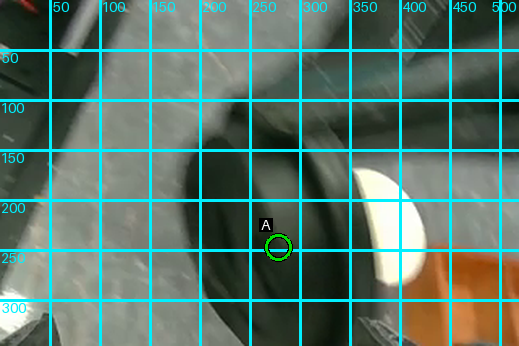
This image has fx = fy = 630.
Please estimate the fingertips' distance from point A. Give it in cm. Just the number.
2.8
